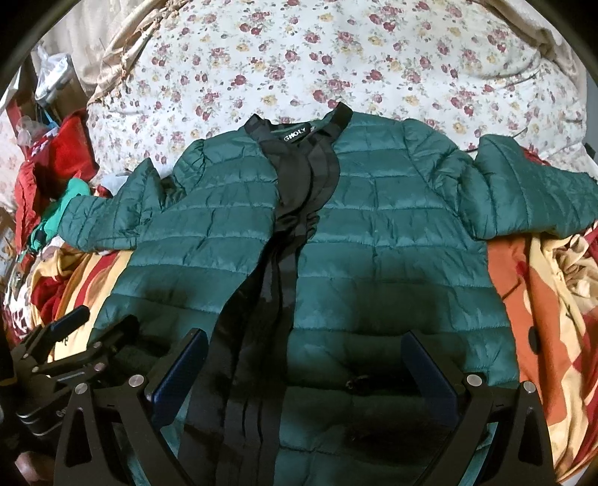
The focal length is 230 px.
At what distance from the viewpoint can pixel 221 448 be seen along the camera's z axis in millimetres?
118

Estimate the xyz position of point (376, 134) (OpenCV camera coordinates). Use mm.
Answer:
(108, -185, 277)

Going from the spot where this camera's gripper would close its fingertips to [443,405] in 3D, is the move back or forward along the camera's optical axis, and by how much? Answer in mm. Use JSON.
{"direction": "back", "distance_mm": 69}

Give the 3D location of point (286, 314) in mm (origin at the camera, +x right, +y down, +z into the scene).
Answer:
(-12, 39, 178)

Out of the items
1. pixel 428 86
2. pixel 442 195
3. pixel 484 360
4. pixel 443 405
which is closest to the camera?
pixel 443 405

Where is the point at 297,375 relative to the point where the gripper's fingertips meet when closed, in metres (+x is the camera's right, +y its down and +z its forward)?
(-0.003, 0.039, 0.016)

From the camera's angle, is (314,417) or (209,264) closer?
(314,417)

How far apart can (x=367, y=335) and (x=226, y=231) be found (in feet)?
0.624

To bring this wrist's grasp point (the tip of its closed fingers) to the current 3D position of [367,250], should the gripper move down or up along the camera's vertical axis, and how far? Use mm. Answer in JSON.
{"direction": "up", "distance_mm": 50}

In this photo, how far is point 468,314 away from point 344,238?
5.46 inches

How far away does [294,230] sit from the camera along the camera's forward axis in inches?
9.32

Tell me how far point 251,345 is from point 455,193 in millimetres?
254

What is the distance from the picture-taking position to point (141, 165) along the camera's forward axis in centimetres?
30.4

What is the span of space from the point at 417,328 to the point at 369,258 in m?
0.077

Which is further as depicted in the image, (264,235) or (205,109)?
(205,109)

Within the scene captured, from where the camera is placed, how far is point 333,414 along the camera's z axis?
0.412 ft

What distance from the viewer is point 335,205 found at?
0.828ft

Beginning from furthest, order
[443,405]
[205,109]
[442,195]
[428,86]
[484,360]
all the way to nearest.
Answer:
1. [205,109]
2. [428,86]
3. [442,195]
4. [484,360]
5. [443,405]

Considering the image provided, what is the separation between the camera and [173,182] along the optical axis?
1.146ft

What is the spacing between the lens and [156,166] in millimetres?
432

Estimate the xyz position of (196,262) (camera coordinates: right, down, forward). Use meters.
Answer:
(-0.112, -0.003, 0.230)

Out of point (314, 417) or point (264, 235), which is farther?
point (264, 235)

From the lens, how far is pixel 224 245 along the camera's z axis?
0.793ft

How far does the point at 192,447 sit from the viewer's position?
111mm

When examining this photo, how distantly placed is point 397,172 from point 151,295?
0.322 meters

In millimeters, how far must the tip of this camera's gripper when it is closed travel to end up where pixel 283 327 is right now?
45

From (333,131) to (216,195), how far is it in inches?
7.58
